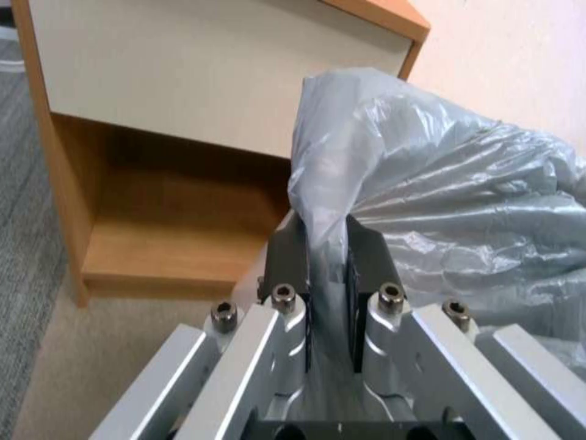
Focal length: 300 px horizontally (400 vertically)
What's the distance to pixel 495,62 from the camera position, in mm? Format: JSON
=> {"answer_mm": 779}
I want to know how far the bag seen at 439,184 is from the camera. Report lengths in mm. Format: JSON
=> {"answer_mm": 151}
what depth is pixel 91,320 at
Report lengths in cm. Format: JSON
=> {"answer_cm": 47}
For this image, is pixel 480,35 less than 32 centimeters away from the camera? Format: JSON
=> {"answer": false}
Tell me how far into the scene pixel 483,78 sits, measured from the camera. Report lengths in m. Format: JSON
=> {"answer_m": 0.80}
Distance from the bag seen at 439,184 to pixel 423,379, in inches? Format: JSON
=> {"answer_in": 4}
